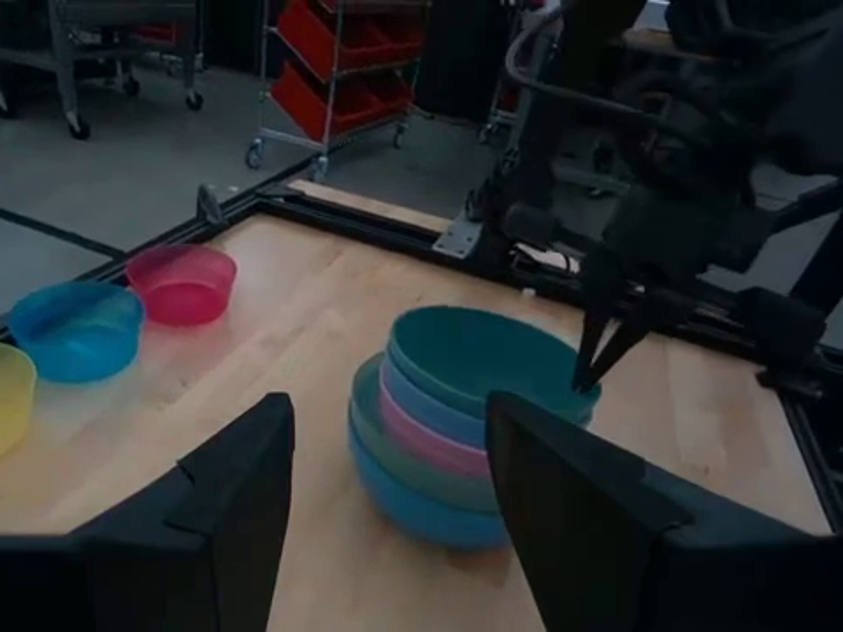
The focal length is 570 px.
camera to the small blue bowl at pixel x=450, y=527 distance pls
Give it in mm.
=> Close to 360 mm.
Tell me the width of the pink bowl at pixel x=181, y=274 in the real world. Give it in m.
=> Approximately 0.110 m.
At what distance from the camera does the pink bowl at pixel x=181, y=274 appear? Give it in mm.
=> It's roughly 664 mm from the lens.
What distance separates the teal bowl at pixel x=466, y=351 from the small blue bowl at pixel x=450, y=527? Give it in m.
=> Around 0.136 m.
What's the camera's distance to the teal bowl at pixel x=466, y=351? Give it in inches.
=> About 17.3 in.
